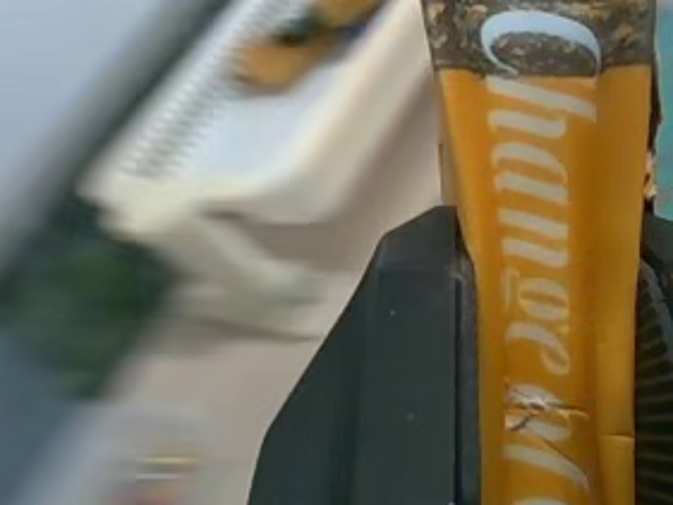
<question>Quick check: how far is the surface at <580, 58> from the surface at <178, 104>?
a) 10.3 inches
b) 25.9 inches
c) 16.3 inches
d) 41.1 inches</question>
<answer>b) 25.9 inches</answer>
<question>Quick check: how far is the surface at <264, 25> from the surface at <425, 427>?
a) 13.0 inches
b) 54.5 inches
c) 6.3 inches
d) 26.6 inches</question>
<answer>d) 26.6 inches</answer>
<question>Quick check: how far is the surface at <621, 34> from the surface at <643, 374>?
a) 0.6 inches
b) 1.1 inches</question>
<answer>b) 1.1 inches</answer>
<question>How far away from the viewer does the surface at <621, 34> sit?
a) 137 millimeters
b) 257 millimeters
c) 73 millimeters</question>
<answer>c) 73 millimeters</answer>
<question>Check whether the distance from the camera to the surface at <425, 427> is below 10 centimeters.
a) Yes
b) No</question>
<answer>a) Yes</answer>
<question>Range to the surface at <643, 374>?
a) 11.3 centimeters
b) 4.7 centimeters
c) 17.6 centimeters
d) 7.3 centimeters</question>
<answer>d) 7.3 centimeters</answer>
